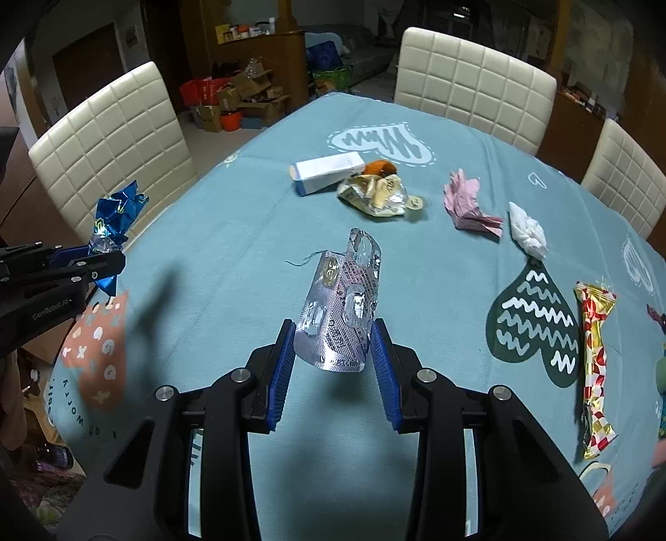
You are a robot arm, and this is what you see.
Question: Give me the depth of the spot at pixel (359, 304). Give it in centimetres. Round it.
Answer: 12 cm

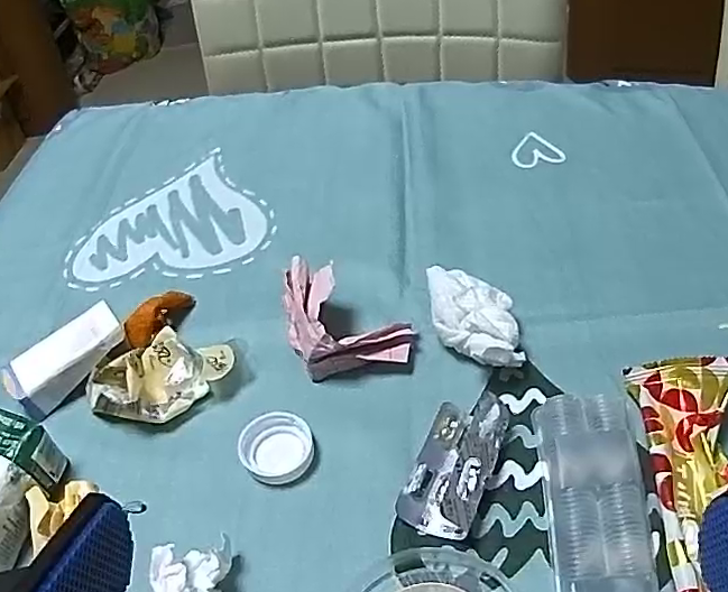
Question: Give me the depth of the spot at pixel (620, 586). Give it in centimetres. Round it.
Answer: 27 cm

